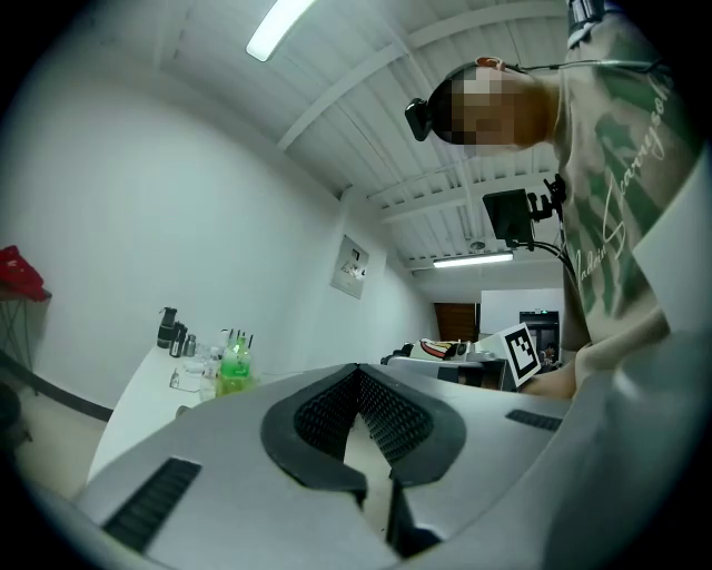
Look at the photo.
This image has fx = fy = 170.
Tell me how far into the scene point column 287, row 236 sits, measured from the camera. about 149 centimetres
Less than 70 centimetres between the lens and point column 433, row 145? (yes/no) no
Let me know the depth of point column 356, row 141. about 140 centimetres
How far does the camera sit from point column 312, row 193? about 170 centimetres
Which one is less deep in the scene, point column 367, row 238 or point column 466, row 165? point column 466, row 165
How far back from the lens is point column 264, row 206? about 132 centimetres
So how far is point column 287, row 236 from point column 466, row 165? about 193 centimetres
